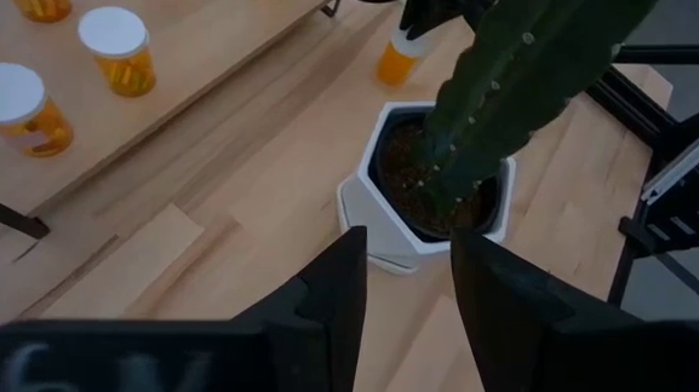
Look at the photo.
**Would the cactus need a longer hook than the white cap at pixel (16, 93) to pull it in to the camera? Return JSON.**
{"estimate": "no"}

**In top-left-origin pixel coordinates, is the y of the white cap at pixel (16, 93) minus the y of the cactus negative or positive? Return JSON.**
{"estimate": "positive"}

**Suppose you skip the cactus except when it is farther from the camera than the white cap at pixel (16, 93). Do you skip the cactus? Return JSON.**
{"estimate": "yes"}

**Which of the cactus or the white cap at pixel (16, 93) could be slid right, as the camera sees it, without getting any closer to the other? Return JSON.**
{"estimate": "the cactus"}

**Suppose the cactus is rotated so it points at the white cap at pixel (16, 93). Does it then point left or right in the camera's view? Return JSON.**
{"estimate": "left"}

